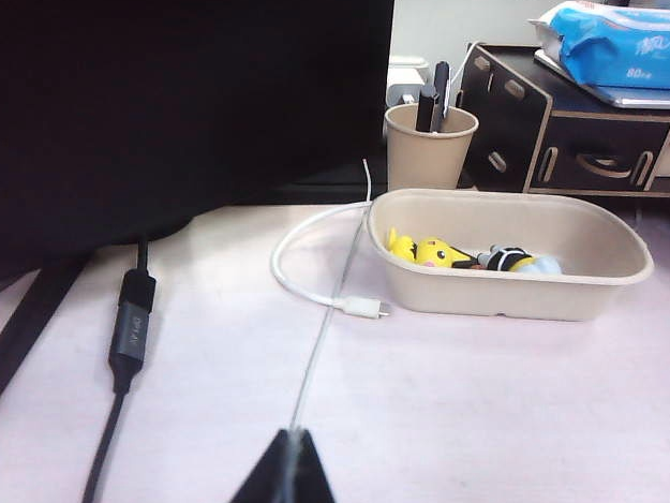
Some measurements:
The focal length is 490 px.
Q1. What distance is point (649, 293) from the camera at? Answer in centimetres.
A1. About 35.8 cm

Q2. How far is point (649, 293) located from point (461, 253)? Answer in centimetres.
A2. About 14.0 cm

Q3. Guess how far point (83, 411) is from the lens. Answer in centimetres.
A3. About 26.0 cm

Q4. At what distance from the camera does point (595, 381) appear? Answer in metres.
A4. About 0.286 m

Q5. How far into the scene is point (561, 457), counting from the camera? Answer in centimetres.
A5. About 24.5 cm

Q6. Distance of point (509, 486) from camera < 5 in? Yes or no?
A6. No

